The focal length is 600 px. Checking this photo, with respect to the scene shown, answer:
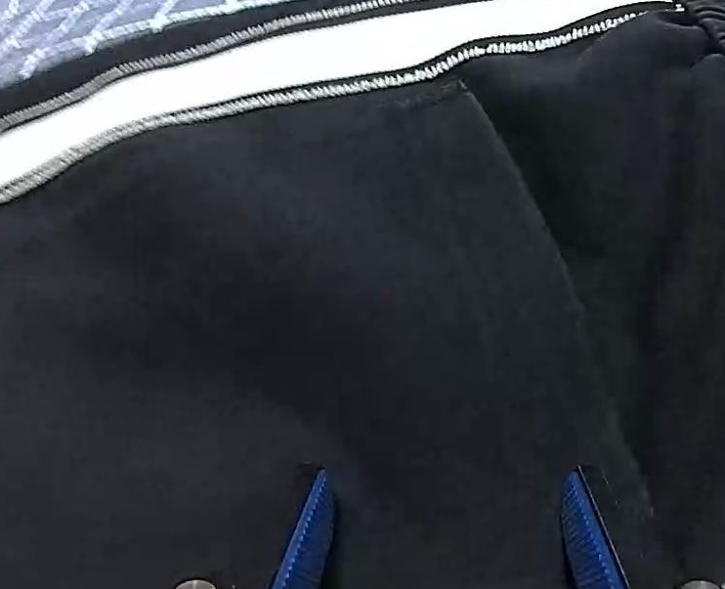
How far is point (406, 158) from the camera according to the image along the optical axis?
16.9cm

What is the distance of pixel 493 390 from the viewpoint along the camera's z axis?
0.420 feet

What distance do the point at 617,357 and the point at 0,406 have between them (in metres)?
0.168

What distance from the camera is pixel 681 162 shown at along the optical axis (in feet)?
0.450

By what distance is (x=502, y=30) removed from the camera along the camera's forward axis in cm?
18.8

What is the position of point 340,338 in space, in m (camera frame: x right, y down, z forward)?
(-0.005, 0.010, 0.141)

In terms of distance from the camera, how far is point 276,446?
13.3 cm

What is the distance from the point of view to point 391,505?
11.9cm

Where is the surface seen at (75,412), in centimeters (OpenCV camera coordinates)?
(-7.8, 3.0, 14.7)

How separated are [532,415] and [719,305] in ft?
0.165

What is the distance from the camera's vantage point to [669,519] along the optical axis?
10.7 cm

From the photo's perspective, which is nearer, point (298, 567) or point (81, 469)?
point (298, 567)

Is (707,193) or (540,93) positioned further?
(540,93)

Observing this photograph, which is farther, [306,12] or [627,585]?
[306,12]

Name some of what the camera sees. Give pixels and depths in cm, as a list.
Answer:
- pants (240, 298): 15.3 cm

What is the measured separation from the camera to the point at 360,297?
145 mm

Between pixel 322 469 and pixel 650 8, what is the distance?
17.2cm

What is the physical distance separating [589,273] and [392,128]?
7.4 centimetres
